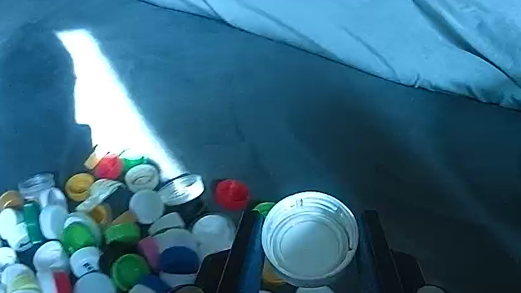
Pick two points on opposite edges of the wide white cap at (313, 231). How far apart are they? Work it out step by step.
Real size: about 2.8 cm
Endpoints: (276, 271), (341, 202)
Apparent size = sqrt((341 - 276)^2 + (271 - 202)^2) = 95 px
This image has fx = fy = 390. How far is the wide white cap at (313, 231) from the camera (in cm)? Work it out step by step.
Distance = focal length * real size / apparent size = 390 * 2.8 / 95 = 11.5 cm
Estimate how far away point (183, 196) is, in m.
0.327
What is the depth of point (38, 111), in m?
0.409
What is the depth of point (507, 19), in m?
0.573
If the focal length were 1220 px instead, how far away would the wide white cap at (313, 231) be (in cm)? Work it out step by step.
Distance = focal length * real size / apparent size = 1220 * 2.8 / 95 = 36.0 cm
